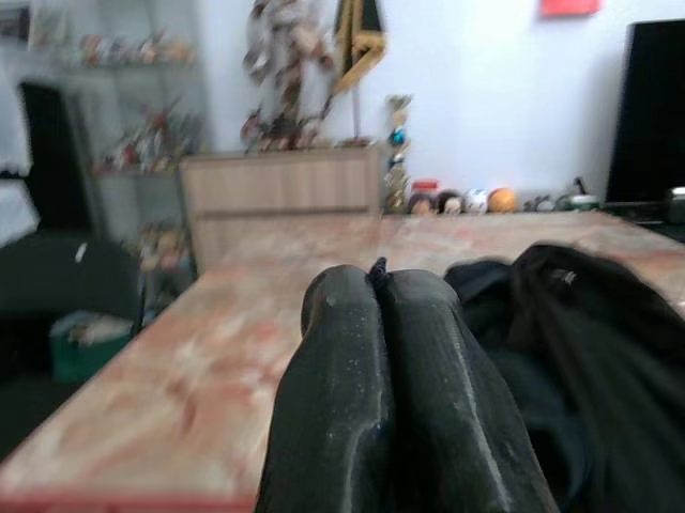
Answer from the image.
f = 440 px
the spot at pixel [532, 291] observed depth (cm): 38
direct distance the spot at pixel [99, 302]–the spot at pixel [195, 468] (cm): 72
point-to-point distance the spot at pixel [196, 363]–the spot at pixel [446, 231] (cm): 62
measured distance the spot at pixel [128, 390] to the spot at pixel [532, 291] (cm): 38
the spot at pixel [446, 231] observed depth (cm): 92
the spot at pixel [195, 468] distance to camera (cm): 31
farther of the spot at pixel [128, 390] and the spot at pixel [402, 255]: spot at pixel [402, 255]
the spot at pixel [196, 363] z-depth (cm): 45
